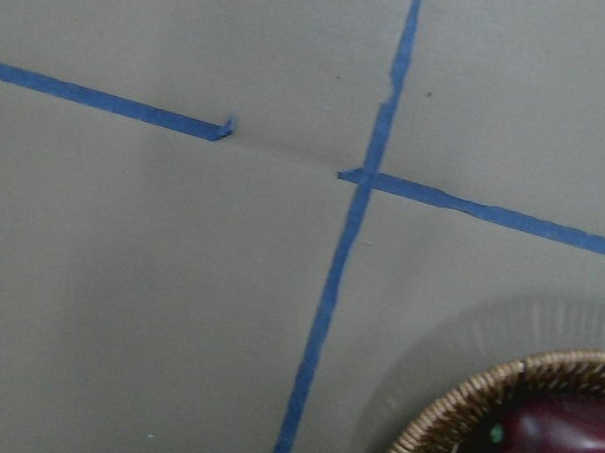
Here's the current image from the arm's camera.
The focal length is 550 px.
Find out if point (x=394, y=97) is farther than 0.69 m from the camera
Nope
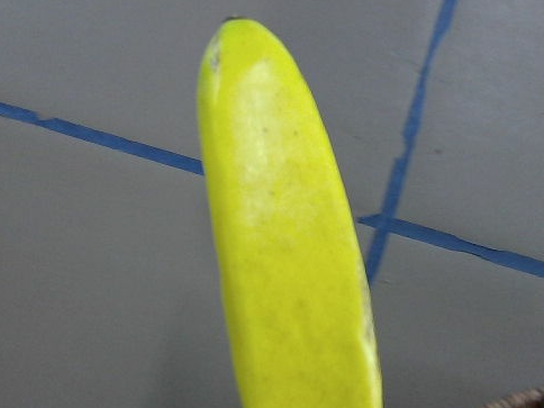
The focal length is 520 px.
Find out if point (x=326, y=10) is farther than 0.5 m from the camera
Nope
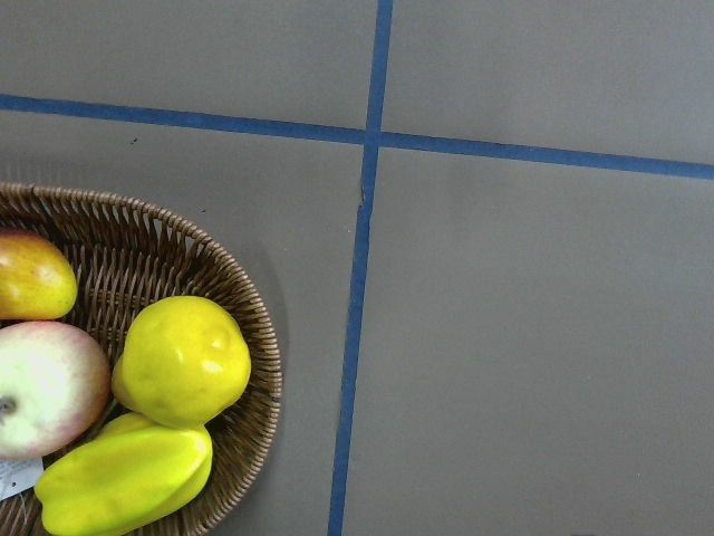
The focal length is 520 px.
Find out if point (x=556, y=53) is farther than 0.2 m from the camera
Yep
